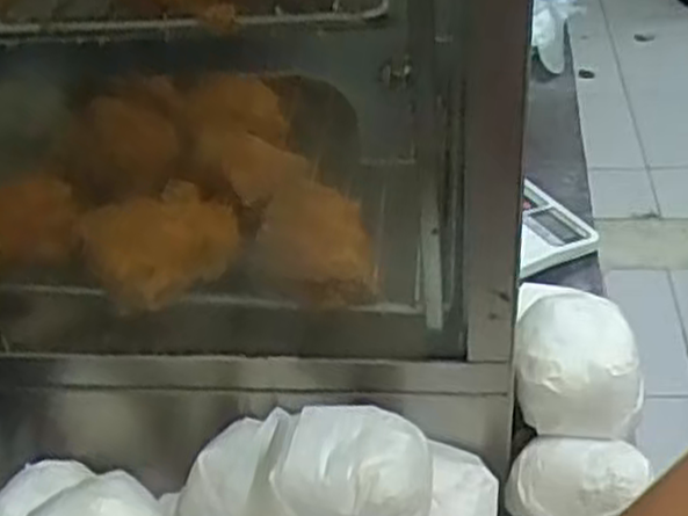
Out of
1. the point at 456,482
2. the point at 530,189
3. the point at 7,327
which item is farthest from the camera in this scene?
the point at 530,189

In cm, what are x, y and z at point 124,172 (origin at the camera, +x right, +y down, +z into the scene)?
(-13.5, -5.3, 57.8)

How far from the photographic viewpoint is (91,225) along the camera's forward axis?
20.32 inches

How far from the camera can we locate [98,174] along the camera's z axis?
1.935 ft

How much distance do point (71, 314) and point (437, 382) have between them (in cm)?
25.1

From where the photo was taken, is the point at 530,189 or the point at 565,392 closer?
the point at 565,392

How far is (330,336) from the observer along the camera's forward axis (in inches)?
21.56

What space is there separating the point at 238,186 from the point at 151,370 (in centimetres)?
12.1

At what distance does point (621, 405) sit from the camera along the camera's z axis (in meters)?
0.53

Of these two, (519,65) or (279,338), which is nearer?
(519,65)

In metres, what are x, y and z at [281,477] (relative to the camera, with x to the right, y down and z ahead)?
(-0.030, 0.105, 0.439)

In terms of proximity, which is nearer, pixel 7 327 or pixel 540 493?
pixel 540 493

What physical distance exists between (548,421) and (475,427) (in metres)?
0.04

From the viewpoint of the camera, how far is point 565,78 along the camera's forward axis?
42.04 inches

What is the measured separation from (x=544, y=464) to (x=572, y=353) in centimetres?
6.6

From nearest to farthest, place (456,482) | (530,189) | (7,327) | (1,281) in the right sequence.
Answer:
(456,482)
(1,281)
(7,327)
(530,189)

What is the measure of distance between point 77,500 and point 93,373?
8.4 centimetres

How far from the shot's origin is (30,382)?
55.8 centimetres

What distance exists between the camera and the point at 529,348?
0.54 m

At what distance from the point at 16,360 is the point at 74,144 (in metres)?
0.15

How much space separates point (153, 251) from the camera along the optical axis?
1.683 ft

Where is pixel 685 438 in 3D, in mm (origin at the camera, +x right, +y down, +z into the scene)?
(663, 352, 1747)

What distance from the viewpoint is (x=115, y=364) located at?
0.54m
